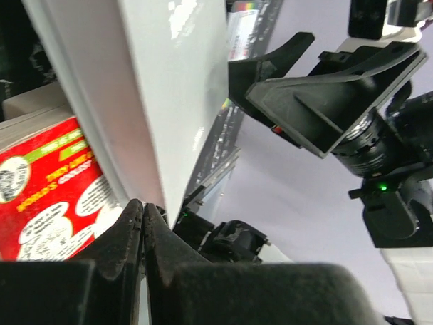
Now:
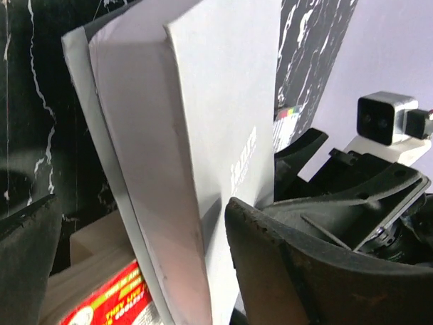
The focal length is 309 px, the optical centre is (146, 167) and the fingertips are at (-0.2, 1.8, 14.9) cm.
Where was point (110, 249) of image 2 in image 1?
[46, 109]
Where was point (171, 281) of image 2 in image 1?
[118, 145]
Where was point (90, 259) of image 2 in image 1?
[23, 116]
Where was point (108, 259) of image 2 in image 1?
[44, 115]
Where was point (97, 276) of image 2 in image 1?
[30, 128]
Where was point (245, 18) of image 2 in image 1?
out of view
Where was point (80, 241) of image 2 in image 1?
[14, 104]
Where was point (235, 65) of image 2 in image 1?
out of view
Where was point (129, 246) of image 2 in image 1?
[69, 106]
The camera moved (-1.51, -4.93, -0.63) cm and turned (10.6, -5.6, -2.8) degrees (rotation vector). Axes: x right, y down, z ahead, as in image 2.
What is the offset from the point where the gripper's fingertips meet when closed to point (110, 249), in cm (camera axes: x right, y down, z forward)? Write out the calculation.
In image 1: (46, 109)
Lens distortion: small
With the camera's turn undone = (46, 109) rotated by (-10.6, 5.6, 2.8) degrees = (81, 164)
Parallax in y = 164 − 249 = -85 px
Pixels from centre = 164 − 167 = -3 px
Depth = (focal length × move down − pixels from centre × move ahead) ÷ parallax = (309 × (-4.93) − (-3) × (-0.63)) ÷ (-85) = (-1523.37 − 1.89) ÷ (-85) = -1525.26 ÷ (-85) = 17.9 cm
Right of the camera = (x − centre x) × depth ÷ focal length = (110 − 146) × 17.9 ÷ 309 = -2.1 cm
Down from the camera = (y − centre y) × depth ÷ focal length = (249 − 167) × 17.9 ÷ 309 = 4.8 cm
From the fingertips = (right, down, depth) − fingertips = (-2.1, 4.8, 17.9) − (-0.2, 1.8, 14.9) = (-1.9, 3.0, 3.0) cm
Between the fingers? no
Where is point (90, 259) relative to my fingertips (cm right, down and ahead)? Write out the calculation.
In image 1: (23, 116)
Lens distortion: small
With the camera's turn undone = (23, 116) rotated by (-10.6, 5.6, 2.8) degrees = (59, 169)
Parallax in y = 169 − 259 = -90 px
Pixels from centre = 169 − 167 = 2 px
Depth = (focal length × move down − pixels from centre × move ahead) ÷ parallax = (309 × (-4.93) − 2 × (-0.63)) ÷ (-90) = (-1523.37 − (-1.26)) ÷ (-90) = -1522.11 ÷ (-90) = 16.9 cm
Right of the camera = (x − centre x) × depth ÷ focal length = (90 − 146) × 16.9 ÷ 309 = -3.1 cm
Down from the camera = (y − centre y) × depth ÷ focal length = (259 − 167) × 16.9 ÷ 309 = 5.0 cm
From the fingertips = (right, down, depth) − fingertips = (-3.1, 5.0, 16.9) − (-0.2, 1.8, 14.9) = (-2.9, 3.2, 2.0) cm
Between the fingers? no
